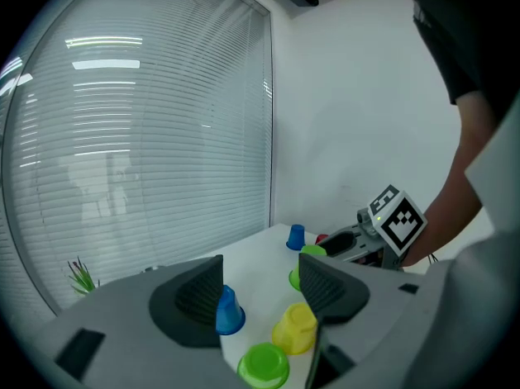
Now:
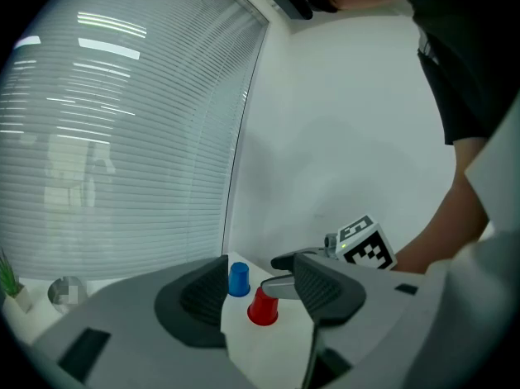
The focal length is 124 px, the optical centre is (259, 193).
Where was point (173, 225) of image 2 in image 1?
[232, 205]
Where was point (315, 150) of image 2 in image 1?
[338, 130]
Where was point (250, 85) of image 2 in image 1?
[273, 74]
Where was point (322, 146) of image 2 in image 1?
[344, 126]
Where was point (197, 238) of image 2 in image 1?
[249, 214]
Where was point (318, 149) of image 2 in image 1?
[341, 128]
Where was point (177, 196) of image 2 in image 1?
[233, 181]
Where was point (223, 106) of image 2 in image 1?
[255, 99]
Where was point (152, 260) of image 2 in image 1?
[217, 237]
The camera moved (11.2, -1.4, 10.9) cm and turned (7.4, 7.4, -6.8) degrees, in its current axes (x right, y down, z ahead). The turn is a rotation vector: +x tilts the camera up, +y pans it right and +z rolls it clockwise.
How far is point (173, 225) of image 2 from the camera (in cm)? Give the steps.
Same point in image 1: (232, 205)
Lens distortion: too large to triangulate
Depth ≈ 38.0 cm
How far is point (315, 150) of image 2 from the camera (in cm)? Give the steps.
Same point in image 1: (338, 130)
Lens distortion: too large to triangulate
Depth ≈ 48.9 cm
